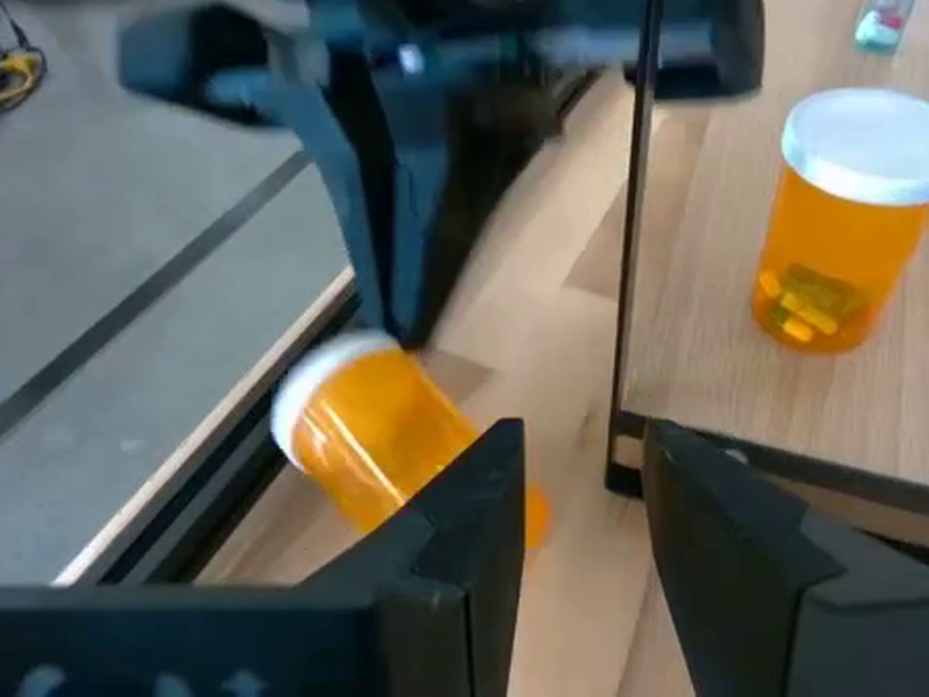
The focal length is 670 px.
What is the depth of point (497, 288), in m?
0.294
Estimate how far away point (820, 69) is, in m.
0.324
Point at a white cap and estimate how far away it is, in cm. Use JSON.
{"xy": [876, 145], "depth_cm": 16.7}
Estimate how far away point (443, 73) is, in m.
0.167
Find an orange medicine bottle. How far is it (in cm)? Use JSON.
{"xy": [369, 429], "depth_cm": 17.3}
